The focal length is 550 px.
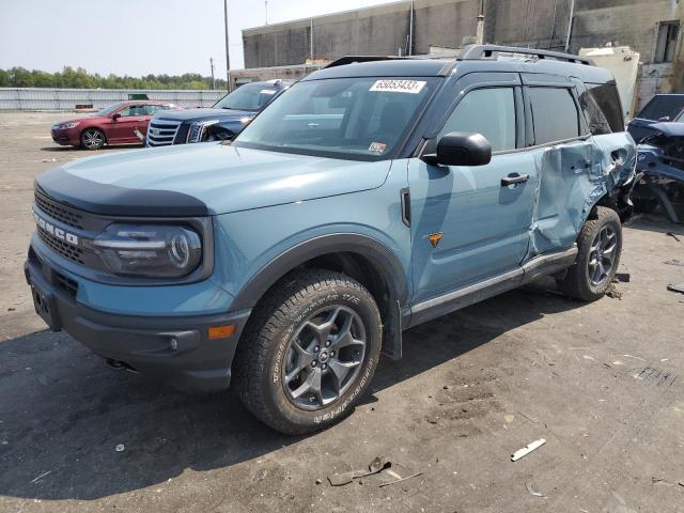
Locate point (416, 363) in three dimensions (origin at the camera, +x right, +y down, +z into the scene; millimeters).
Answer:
(498, 719, 3664)

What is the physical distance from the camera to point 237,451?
2711 millimetres

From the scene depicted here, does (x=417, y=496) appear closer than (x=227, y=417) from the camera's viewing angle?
Yes

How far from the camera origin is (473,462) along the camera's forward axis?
8.80 feet

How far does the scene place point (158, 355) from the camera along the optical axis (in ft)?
7.55

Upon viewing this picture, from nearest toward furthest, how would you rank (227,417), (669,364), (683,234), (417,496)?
(417,496), (227,417), (669,364), (683,234)

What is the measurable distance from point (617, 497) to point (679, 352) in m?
1.91

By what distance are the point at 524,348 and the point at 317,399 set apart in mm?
1787

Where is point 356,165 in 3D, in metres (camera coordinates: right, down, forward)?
(0.08, -0.48, 2.86)

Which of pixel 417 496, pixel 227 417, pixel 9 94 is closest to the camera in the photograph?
pixel 417 496

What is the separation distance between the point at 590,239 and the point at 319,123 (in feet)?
8.16

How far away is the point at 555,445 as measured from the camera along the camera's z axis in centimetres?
283

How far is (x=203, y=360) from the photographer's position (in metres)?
2.36

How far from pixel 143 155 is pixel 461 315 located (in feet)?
8.85

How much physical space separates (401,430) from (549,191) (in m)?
2.11

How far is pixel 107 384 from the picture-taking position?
10.8 ft

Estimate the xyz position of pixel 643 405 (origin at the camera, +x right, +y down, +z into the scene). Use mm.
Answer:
(1773, 876, 3213)

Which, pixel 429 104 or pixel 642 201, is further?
pixel 642 201

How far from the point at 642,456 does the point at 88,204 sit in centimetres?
291

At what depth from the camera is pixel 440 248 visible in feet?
10.4

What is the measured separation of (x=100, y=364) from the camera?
353cm

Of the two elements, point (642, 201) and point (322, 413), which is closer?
point (322, 413)

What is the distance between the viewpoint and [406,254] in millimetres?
2979
